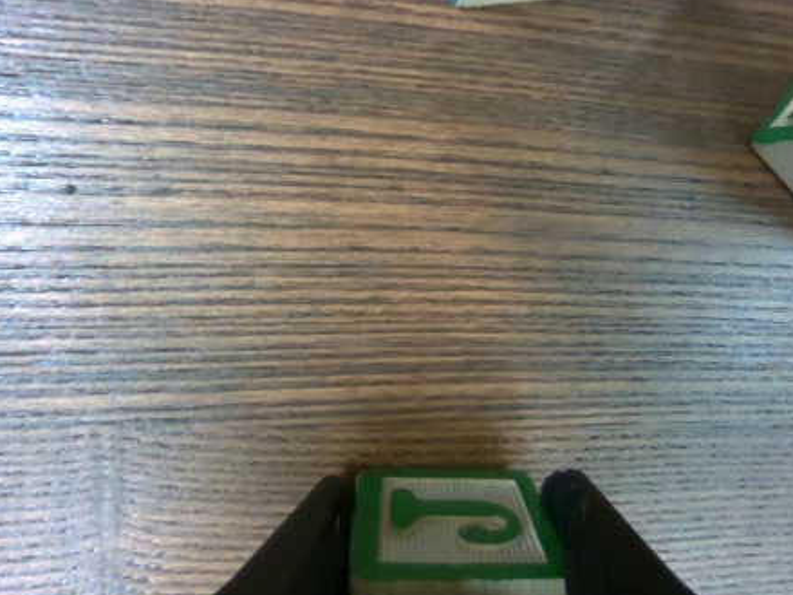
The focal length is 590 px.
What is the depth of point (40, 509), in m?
0.093
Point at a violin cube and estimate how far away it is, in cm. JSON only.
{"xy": [457, 559], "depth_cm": 7.8}
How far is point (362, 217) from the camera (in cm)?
9.3
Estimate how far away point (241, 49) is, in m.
0.085
